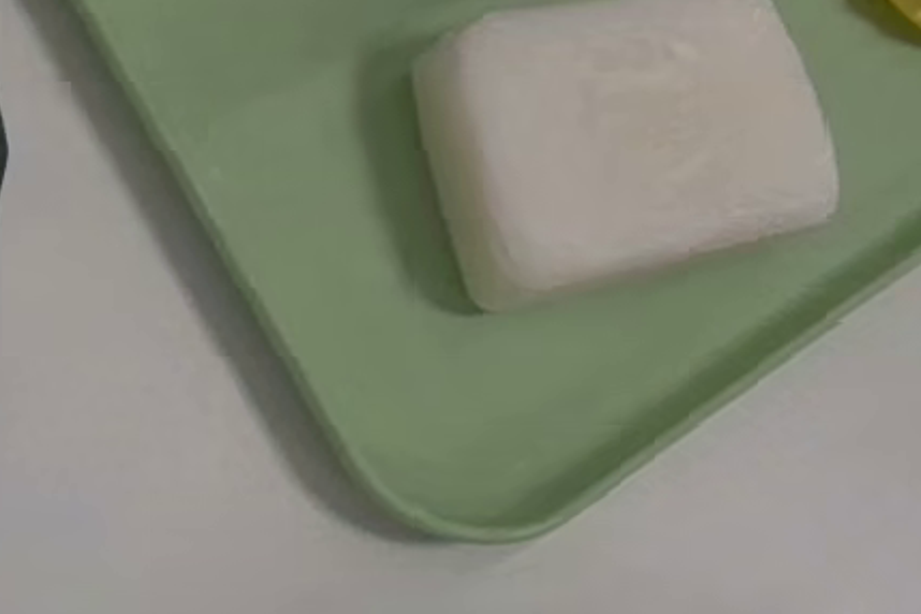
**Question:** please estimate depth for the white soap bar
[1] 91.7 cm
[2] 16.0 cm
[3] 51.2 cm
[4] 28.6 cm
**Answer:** 4

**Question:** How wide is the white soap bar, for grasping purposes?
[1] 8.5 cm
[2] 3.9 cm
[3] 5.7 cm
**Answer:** 3

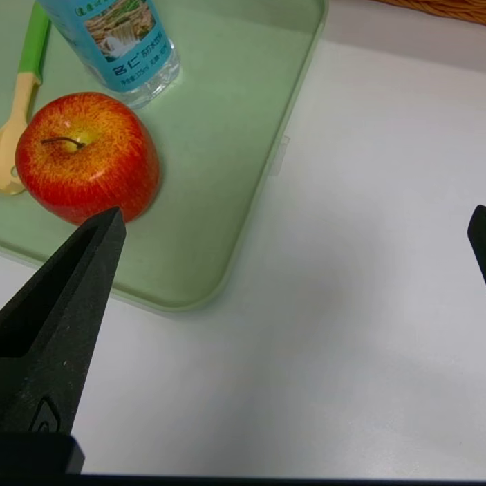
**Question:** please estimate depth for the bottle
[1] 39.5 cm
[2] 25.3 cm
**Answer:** 2

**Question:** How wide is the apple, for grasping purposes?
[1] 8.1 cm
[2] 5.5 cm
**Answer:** 1

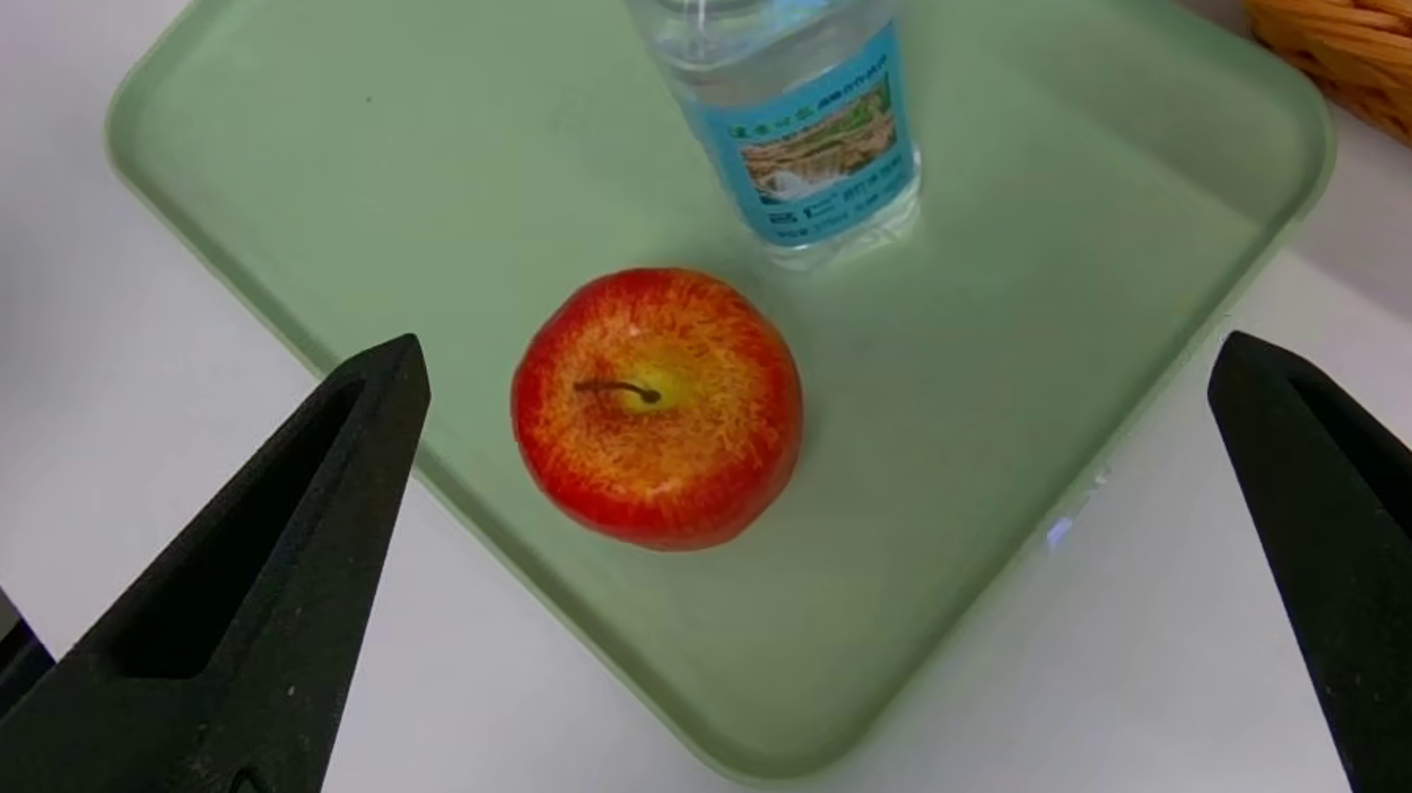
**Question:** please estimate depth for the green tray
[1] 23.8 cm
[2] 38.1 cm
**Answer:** 2

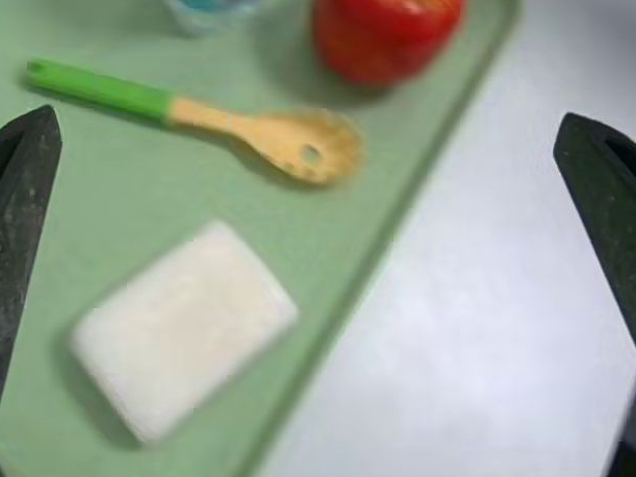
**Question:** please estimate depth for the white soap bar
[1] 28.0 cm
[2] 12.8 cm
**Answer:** 1

